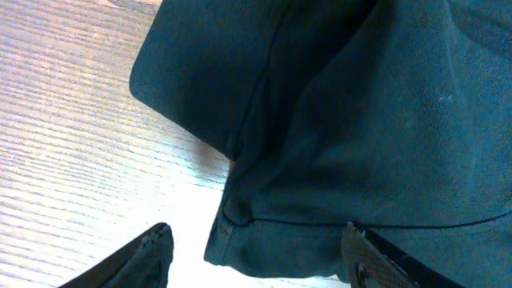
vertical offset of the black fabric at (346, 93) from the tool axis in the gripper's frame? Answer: Up 35 mm.
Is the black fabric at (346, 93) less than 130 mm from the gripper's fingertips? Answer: Yes.
